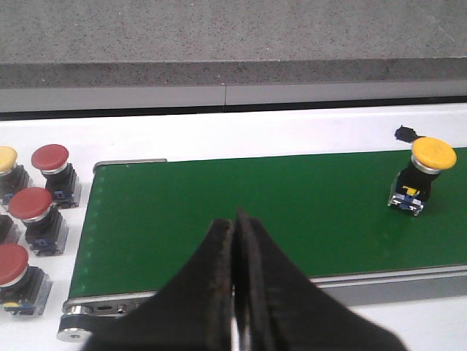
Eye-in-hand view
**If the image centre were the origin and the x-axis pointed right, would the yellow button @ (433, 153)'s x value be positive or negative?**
positive

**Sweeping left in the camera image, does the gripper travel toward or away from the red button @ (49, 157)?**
toward

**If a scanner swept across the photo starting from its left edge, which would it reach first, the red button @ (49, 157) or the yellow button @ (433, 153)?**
the red button

